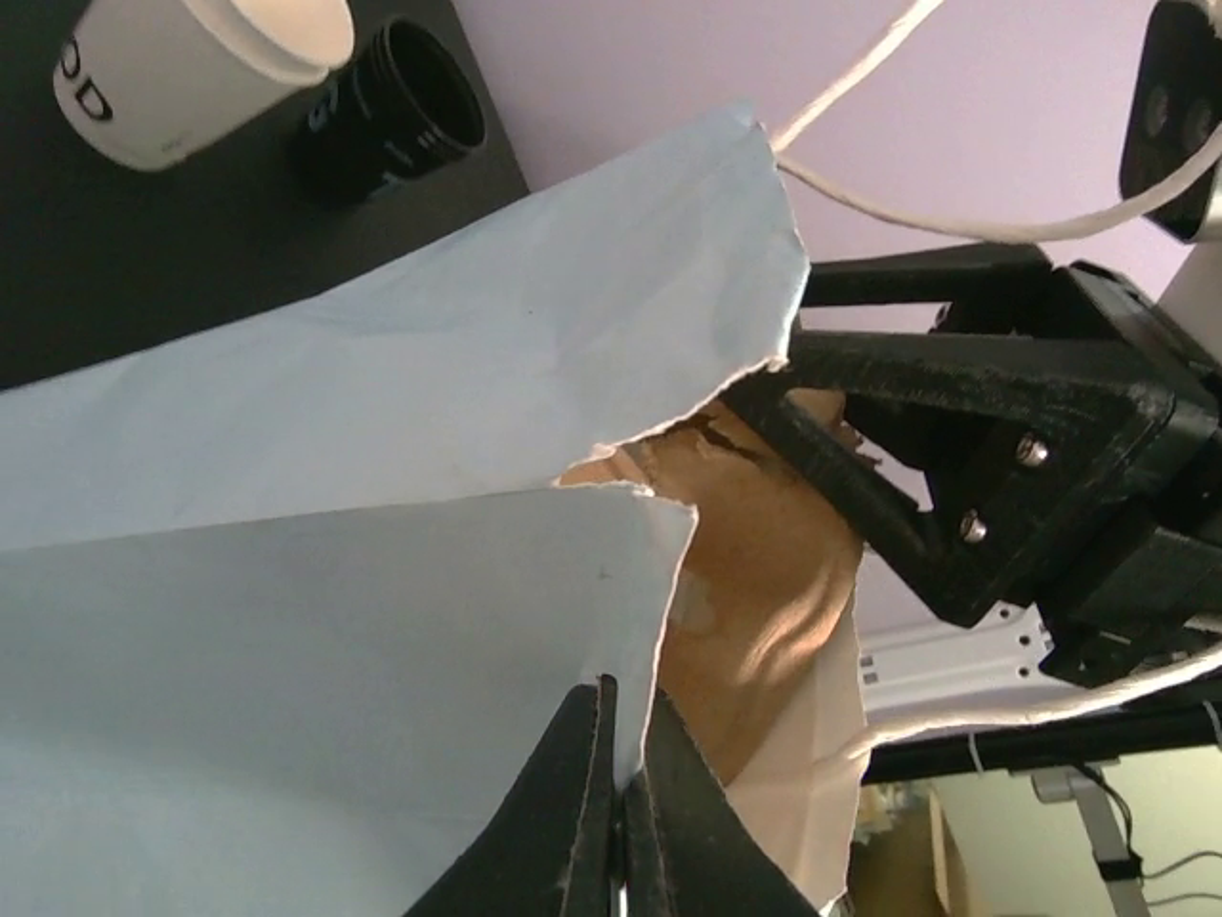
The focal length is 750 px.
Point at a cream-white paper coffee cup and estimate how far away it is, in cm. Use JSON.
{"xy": [159, 77], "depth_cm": 33.2}
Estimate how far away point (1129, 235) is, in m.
0.621
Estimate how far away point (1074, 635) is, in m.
0.156
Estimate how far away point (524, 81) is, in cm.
80.1
